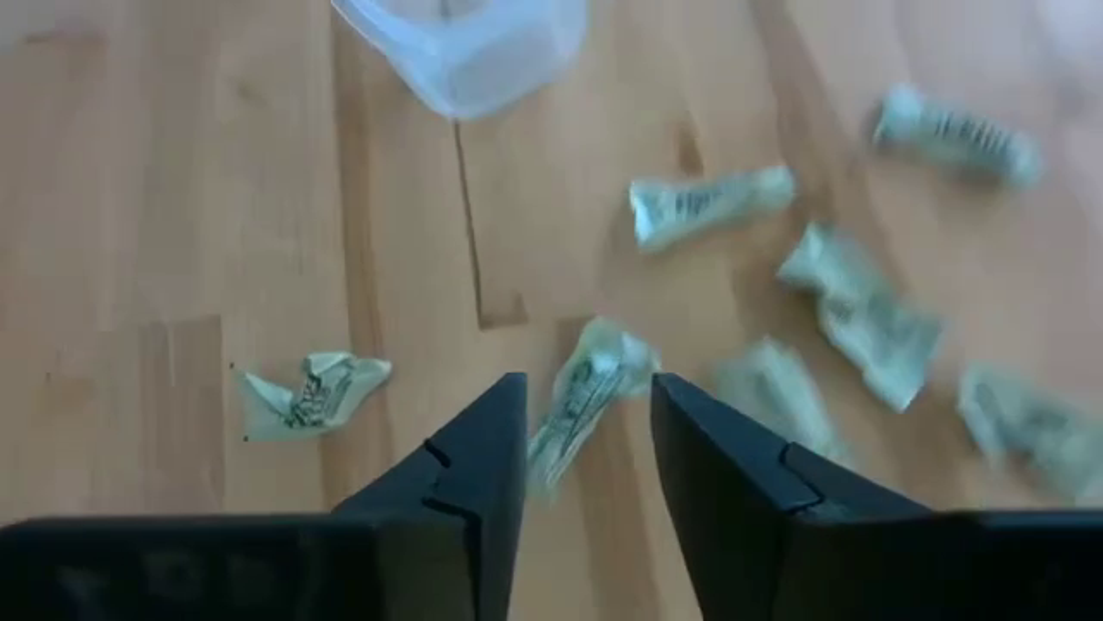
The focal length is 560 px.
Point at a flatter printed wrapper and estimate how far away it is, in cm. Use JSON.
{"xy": [1028, 423], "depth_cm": 17.2}
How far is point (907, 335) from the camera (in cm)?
18.2
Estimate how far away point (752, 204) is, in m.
0.187
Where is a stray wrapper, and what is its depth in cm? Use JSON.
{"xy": [288, 414], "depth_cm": 18.2}
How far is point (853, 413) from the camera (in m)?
0.180
